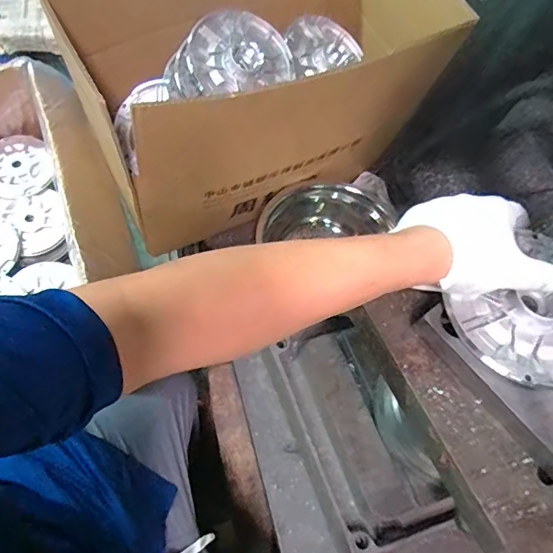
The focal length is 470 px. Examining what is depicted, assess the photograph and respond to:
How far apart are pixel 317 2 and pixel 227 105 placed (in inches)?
14.78

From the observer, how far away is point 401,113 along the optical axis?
29.92 inches

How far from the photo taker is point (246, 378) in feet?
2.27

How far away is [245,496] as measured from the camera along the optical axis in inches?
37.96

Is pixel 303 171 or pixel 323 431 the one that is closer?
pixel 323 431

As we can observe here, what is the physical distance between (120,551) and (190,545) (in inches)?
5.49

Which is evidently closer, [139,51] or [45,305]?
[45,305]

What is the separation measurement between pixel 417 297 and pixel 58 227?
0.60m

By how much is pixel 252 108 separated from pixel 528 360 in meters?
0.37

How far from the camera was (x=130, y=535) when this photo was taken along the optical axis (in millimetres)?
500

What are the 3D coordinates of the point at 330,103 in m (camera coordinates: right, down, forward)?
(0.060, -0.211, 0.608)

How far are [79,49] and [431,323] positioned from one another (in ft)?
1.99

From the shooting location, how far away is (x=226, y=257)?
33.5 centimetres

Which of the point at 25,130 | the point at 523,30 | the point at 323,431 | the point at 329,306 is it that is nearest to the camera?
the point at 329,306

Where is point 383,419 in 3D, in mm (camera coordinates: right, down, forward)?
(130, 182, 620)

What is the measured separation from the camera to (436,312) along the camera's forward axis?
0.41 metres

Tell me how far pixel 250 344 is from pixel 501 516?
0.22 metres

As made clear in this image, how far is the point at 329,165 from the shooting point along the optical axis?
2.552ft

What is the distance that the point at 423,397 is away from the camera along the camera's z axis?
397 mm

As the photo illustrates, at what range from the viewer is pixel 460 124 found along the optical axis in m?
0.81

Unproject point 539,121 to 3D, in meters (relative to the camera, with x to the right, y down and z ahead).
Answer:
(0.487, -0.291, 1.004)

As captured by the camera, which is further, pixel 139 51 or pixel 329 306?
pixel 139 51

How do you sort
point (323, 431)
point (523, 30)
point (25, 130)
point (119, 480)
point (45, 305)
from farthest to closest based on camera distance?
point (25, 130), point (523, 30), point (323, 431), point (119, 480), point (45, 305)
